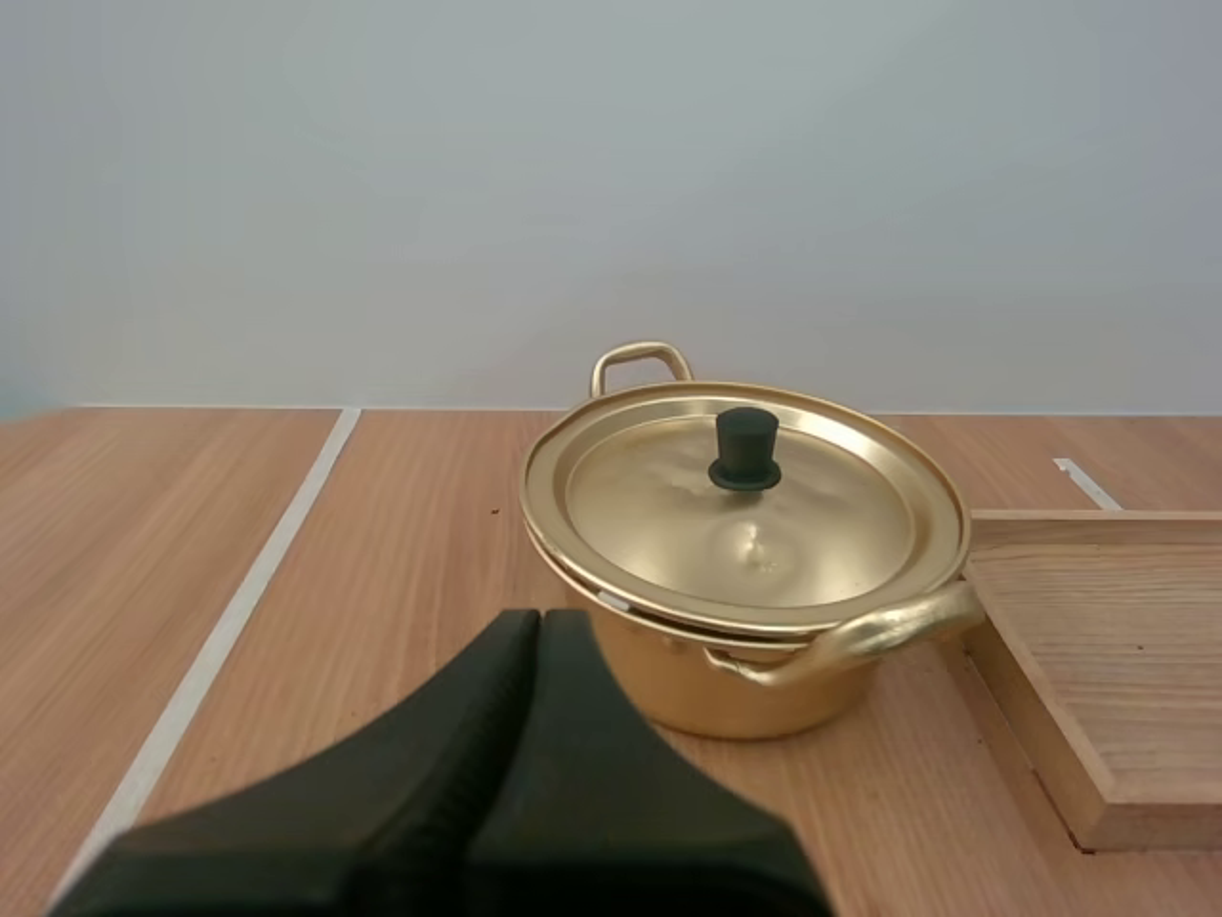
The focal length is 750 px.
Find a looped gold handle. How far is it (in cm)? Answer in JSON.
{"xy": [948, 610], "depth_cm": 20.2}
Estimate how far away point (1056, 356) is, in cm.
48.6
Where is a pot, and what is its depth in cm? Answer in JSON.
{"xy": [753, 539], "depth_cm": 25.8}
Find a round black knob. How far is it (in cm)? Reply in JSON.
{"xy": [745, 467], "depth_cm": 27.6}
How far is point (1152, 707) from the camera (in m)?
0.28
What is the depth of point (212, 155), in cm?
40.5
